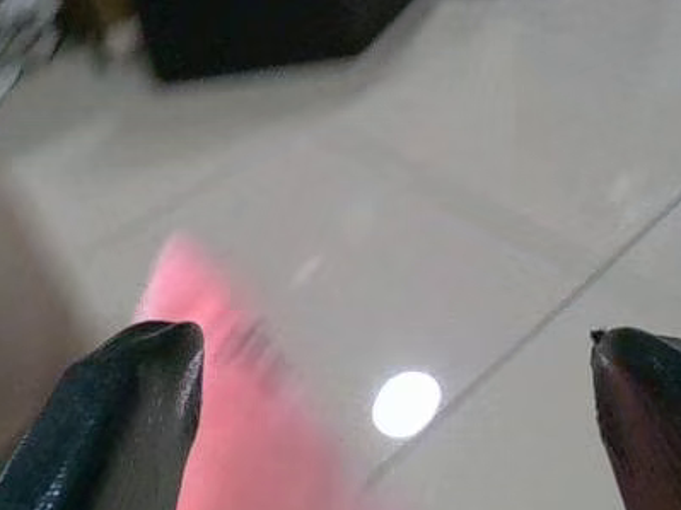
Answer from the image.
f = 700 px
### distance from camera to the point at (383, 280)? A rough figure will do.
87 cm

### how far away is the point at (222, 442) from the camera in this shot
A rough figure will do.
34 cm

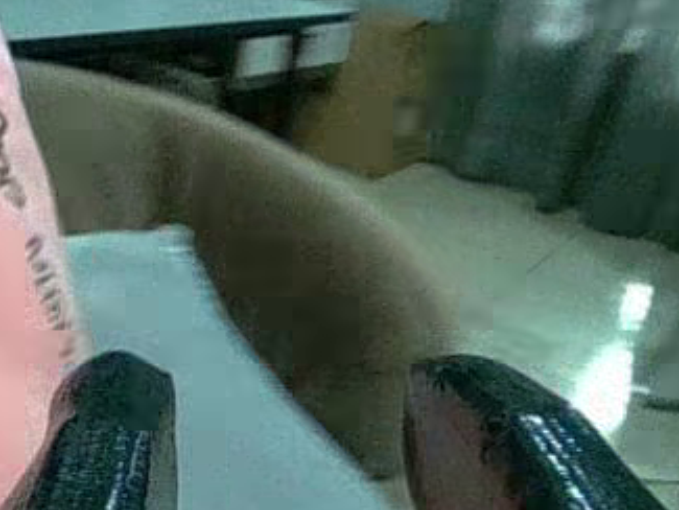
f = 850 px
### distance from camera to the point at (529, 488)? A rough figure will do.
7 cm

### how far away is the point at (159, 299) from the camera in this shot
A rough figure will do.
62 cm

